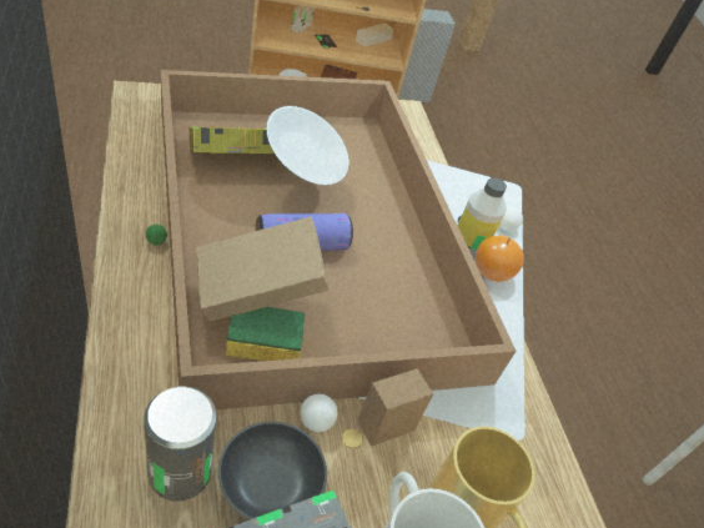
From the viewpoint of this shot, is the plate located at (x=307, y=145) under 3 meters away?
yes

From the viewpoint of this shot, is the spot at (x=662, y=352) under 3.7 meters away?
yes

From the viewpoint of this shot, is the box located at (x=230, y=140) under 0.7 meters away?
no

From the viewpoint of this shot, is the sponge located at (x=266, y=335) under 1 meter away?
yes

